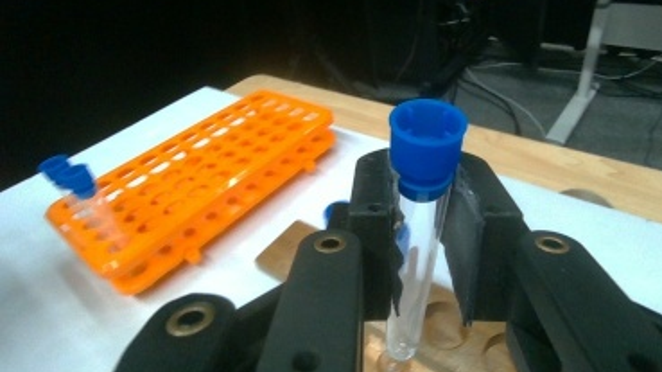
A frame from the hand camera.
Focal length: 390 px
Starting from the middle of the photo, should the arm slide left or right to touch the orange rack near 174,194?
left
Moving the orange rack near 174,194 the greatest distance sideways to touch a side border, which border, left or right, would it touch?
right
